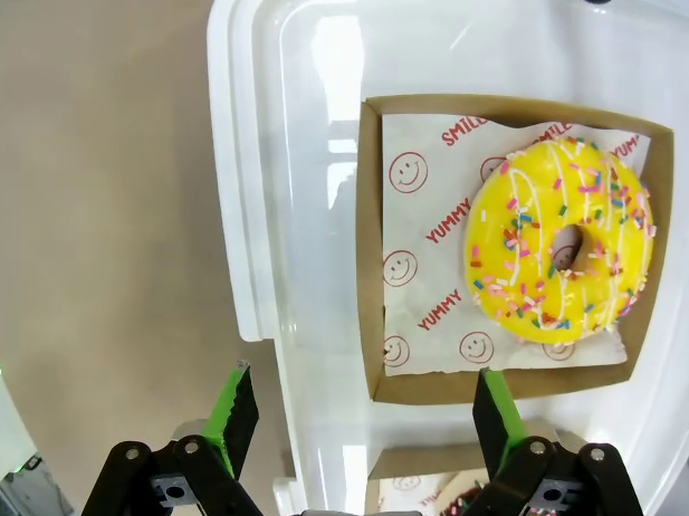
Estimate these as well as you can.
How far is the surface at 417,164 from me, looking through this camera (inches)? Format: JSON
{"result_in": 6.6}
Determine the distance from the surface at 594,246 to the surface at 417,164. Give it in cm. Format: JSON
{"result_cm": 8.7}
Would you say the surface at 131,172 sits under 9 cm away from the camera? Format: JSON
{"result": false}
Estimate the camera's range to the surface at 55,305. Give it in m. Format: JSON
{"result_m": 0.218}
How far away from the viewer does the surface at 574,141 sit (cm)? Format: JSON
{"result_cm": 14.2}
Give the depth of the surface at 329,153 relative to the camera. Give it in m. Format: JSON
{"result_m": 0.173}
